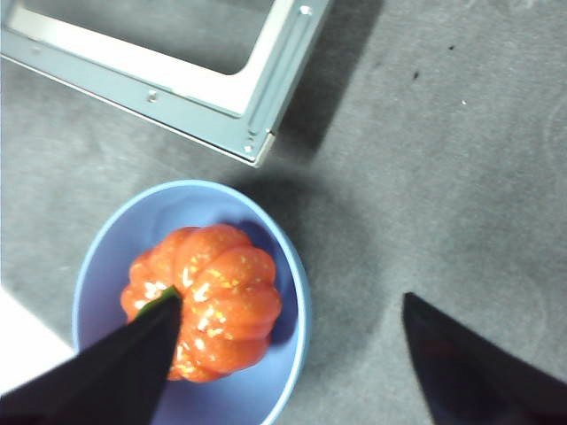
<question>Should the arm shift up or down, in the image from its camera, to be aimed at the blue bowl at (251,396)?</question>
<answer>Down.</answer>
<question>What forward distance along the gripper's pointing direction separates the fingertips from the blue bowl at (251,396)?</question>
<answer>5.8 centimeters.</answer>
<question>Please tell me the depth of the orange pumpkin at (223,276) as seen from the camera.</question>
<answer>18.9 centimeters.</answer>
<question>Side of the orange pumpkin at (223,276) with respect to the end effector: left or right?</question>
<answer>Left.</answer>
<question>So is the blue bowl at (251,396) left of the fingers, or right of them?</question>
<answer>Left.</answer>
